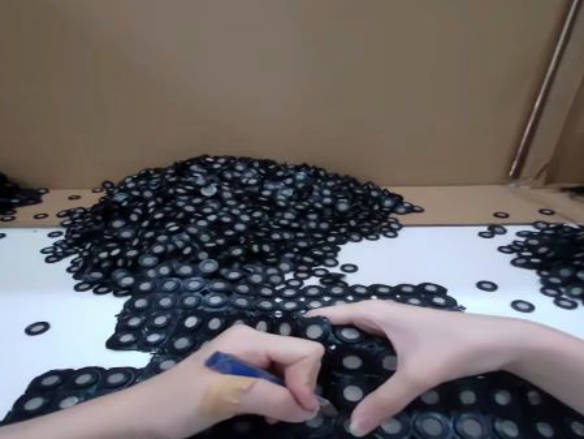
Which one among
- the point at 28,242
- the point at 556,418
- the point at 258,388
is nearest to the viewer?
the point at 258,388

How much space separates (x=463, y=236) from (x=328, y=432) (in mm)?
359

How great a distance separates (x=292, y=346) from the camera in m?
0.21

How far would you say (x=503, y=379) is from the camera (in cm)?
24.0

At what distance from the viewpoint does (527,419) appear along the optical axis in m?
0.23

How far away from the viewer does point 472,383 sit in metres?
0.23

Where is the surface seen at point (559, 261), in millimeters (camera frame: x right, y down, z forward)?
(267, 58, 407)

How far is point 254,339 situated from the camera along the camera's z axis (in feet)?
0.69

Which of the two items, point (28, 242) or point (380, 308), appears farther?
point (28, 242)

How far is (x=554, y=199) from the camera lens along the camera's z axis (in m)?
0.59

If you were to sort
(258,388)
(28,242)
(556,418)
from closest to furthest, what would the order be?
(258,388)
(556,418)
(28,242)

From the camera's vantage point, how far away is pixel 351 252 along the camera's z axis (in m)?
0.46

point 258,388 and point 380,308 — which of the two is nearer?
point 258,388

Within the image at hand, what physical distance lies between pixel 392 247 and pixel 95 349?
332 mm

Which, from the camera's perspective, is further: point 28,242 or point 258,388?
point 28,242

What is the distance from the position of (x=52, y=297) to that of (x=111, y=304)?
0.07 metres

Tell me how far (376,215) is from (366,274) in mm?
153

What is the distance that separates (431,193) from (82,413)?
580mm

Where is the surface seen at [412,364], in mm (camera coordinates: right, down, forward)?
(66, 106, 216)

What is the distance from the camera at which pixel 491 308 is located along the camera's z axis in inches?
13.99

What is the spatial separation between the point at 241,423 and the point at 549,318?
0.917ft

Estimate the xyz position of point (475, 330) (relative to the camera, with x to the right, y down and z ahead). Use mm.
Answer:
(98, 80, 213)

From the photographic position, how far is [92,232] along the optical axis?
47.9 centimetres
